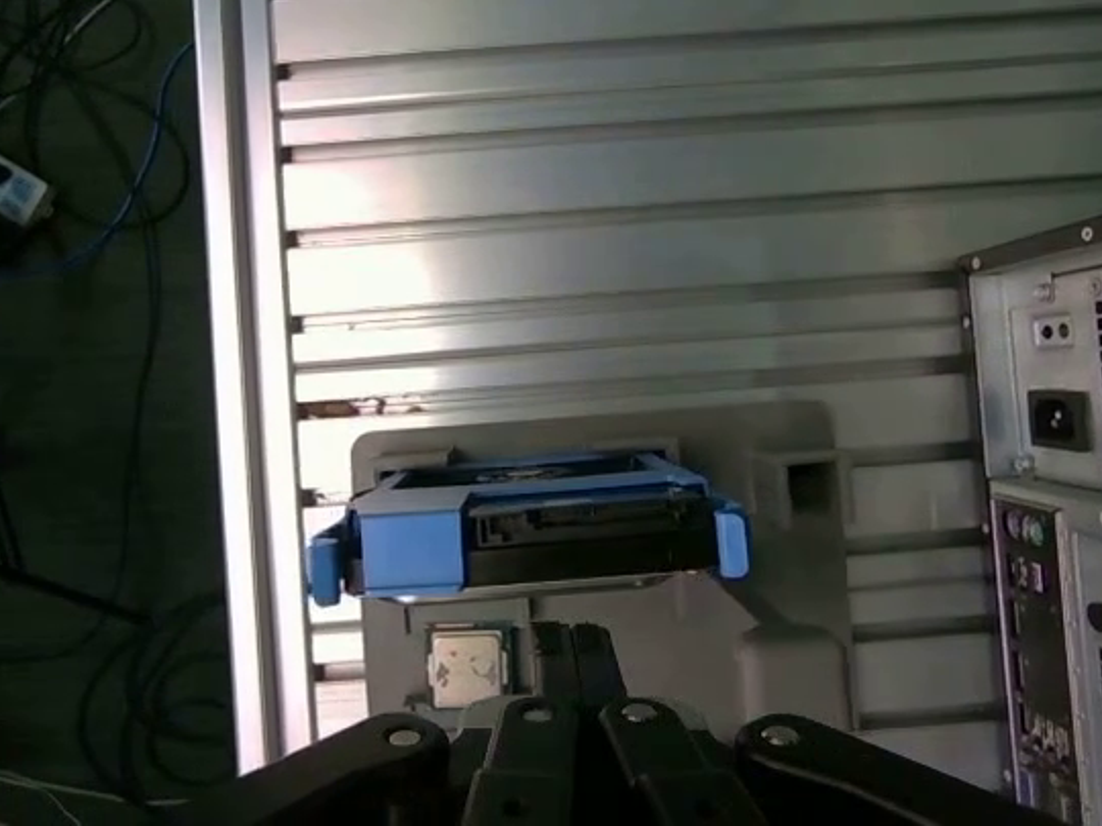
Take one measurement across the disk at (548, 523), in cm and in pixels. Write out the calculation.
Real span ≈ 11.1 cm
Edge pixels: (314, 540), (741, 510)
Span in pixels = √((741 − 314)² + (540 − 510)²) = 428 px
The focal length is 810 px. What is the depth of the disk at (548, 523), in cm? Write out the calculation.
Depth = focal length × real span ÷ span in pixels = 810 × 11.1 ÷ 428 = 21.0 cm
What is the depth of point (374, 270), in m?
0.374
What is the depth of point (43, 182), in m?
1.196
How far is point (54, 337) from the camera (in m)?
1.202
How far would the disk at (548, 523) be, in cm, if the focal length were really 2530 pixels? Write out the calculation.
Depth = focal length × real span ÷ span in pixels = 2530 × 11.1 ÷ 428 = 65.6 cm
